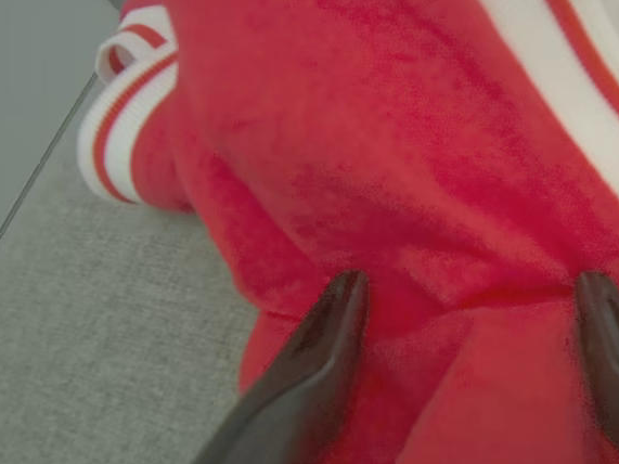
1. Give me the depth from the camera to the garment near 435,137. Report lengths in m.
0.098m
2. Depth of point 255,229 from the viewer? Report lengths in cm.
11.8cm
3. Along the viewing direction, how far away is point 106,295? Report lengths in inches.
6.0in
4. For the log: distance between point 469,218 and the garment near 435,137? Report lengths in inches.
0.7in
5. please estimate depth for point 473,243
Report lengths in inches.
3.8in
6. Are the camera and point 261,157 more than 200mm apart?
no
